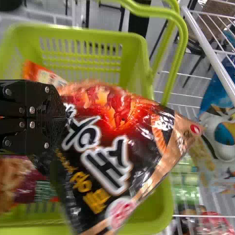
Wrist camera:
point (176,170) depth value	71.4 centimeters
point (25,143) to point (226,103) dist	40.7 centimeters
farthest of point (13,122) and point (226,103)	point (226,103)
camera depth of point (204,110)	46.3 centimeters
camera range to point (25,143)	12.5 centimeters
